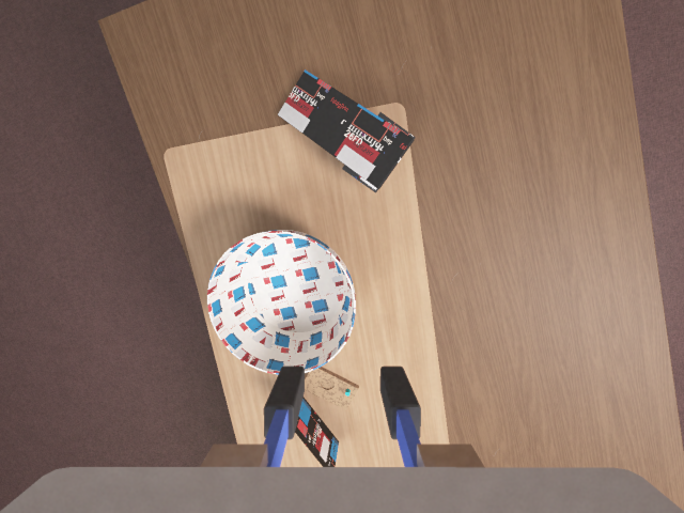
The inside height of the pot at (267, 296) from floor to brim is 0.09 metres.
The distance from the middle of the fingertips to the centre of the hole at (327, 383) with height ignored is 0.24 metres.
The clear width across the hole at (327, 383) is 0.02 metres.
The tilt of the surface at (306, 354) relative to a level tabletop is 77 deg.
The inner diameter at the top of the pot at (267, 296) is 0.19 metres.
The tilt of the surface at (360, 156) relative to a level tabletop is 25 deg.
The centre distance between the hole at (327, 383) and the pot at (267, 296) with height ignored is 0.16 metres.
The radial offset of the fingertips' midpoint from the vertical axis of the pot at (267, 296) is 0.14 metres.
